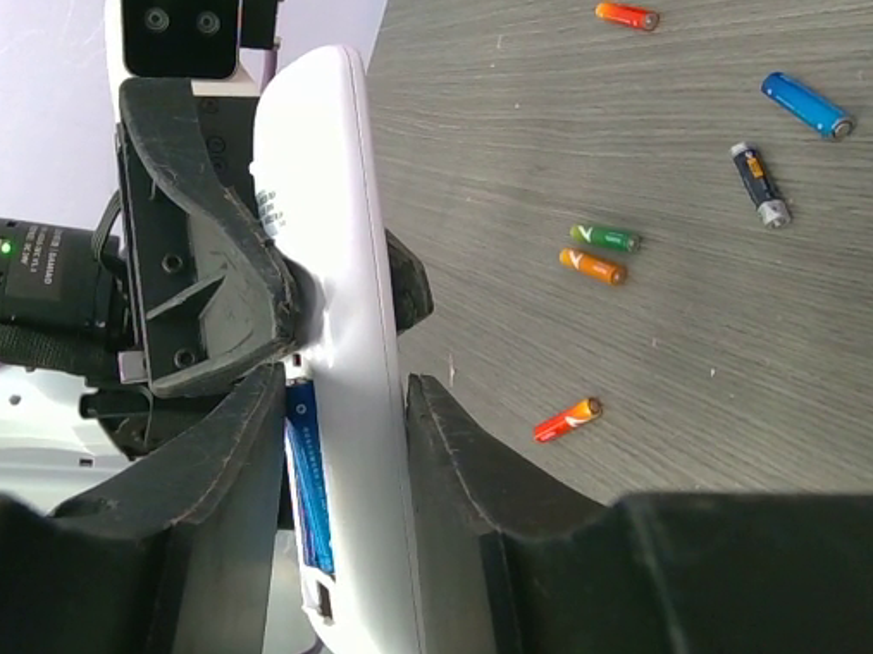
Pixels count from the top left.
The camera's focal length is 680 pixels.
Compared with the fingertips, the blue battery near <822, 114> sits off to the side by 182 mm right.
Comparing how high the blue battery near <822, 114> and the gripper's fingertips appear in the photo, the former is higher.
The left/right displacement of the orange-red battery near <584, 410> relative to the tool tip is 116 mm right.
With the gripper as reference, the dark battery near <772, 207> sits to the right.
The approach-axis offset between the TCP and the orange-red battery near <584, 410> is 94 mm.
